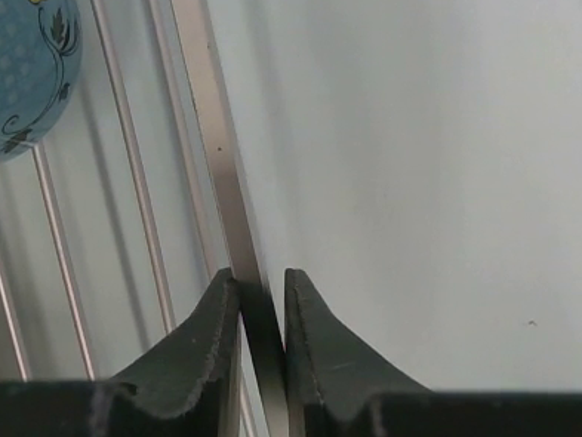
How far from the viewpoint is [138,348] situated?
235 mm

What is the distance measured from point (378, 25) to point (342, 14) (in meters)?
0.014

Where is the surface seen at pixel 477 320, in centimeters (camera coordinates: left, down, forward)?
(-7.4, 4.0, 23.3)

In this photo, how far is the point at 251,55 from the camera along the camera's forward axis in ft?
0.733

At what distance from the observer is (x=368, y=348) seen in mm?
93

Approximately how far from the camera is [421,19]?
8.72 inches

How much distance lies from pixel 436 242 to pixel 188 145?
0.105 meters

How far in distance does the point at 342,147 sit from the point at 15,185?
5.23 inches

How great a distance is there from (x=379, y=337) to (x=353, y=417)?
7.74 inches

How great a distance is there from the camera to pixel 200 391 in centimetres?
7.3

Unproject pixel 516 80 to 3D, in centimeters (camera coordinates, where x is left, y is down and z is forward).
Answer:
(-8.6, -5.3, 22.4)

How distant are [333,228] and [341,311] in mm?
34

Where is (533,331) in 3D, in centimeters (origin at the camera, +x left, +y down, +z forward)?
(-9.6, 4.4, 23.3)

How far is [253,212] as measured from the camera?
23.0 cm

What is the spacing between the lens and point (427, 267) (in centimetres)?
23.1

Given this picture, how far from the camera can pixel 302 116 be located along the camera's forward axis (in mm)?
226

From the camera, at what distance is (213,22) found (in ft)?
0.730

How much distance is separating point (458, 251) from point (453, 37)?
82 millimetres
